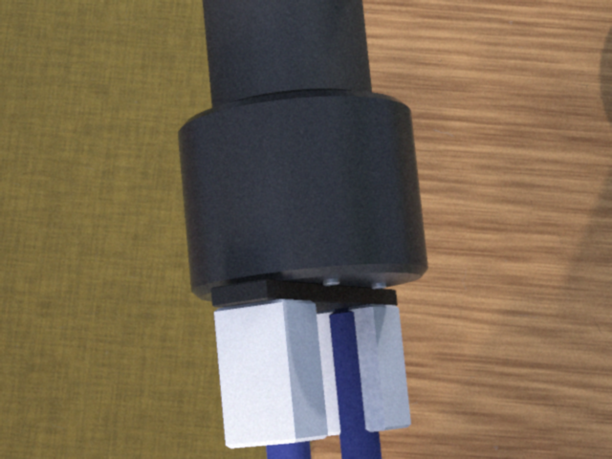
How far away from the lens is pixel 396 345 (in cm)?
47.0

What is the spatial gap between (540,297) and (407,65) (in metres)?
0.148

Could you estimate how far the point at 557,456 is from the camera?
27.77 inches

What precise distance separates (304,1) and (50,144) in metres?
1.167

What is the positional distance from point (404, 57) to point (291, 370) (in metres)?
0.393

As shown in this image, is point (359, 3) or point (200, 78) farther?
point (200, 78)

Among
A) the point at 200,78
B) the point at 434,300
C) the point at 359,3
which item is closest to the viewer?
the point at 359,3

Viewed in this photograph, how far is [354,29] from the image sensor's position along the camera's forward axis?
44.3cm

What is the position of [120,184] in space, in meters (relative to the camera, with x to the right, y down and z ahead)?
(-0.207, -0.051, 1.551)

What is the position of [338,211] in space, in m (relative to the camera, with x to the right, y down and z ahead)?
(0.010, -0.005, 0.413)

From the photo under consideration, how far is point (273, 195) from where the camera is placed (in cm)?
41.3

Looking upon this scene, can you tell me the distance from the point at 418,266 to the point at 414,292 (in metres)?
0.301

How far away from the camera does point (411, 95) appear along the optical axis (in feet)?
2.497

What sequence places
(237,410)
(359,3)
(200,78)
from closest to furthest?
(237,410), (359,3), (200,78)

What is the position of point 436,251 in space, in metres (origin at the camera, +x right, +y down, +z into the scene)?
(0.069, 0.012, 0.736)

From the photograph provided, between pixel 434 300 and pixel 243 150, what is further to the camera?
pixel 434 300

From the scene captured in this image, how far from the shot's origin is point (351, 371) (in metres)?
0.459

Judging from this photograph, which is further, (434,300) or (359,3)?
(434,300)

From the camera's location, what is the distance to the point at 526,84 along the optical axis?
76.4 cm

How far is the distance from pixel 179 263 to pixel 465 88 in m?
0.804

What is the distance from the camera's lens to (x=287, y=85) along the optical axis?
429 millimetres

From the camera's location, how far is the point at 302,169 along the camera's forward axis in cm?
41.3

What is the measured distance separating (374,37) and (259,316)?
1.278 ft
